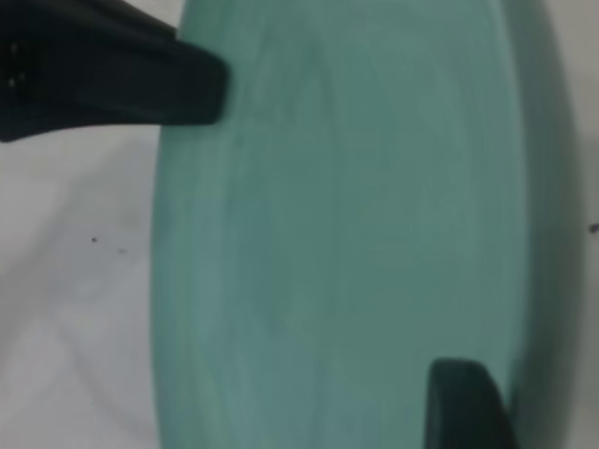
How much farther point (43, 195) is than point (464, 387) from the camera: 44.9 cm.
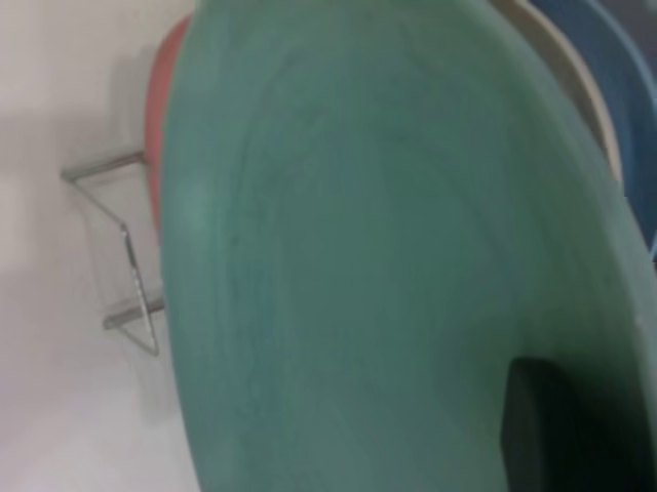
How much farther point (119, 200) is than point (534, 391) from the camera: 24.9 cm.
